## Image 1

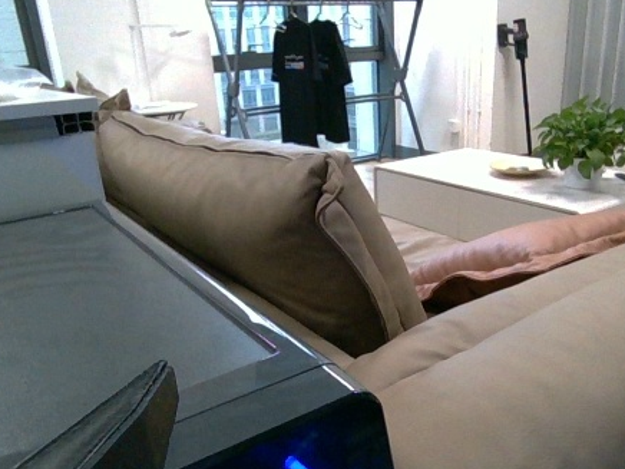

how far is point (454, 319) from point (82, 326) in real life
~42cm
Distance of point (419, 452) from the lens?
~40cm
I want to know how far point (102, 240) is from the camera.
~54cm
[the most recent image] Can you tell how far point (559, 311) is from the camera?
~59cm
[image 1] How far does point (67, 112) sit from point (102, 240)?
~21cm
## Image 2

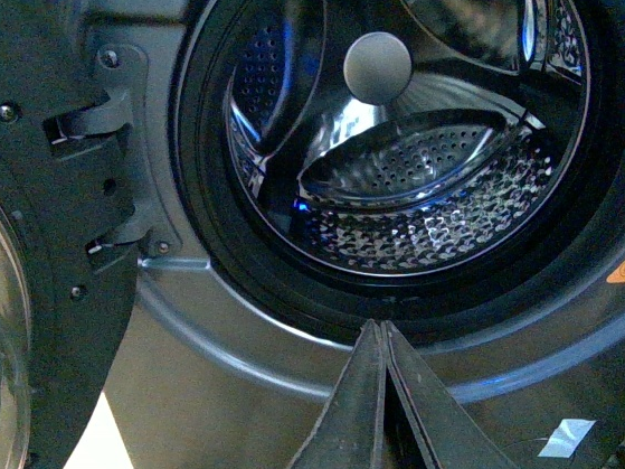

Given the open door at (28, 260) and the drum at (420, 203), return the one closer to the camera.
the open door
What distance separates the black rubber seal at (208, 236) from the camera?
~36cm
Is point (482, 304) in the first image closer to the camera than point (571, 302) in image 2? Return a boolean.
false
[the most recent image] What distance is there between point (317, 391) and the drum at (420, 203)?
~46cm
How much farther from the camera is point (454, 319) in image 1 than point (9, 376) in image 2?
43cm
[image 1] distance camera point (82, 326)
~37cm
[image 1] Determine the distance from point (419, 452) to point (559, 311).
~28cm
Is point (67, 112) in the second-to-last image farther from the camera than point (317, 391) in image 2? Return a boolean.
true
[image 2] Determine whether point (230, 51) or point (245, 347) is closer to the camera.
point (230, 51)
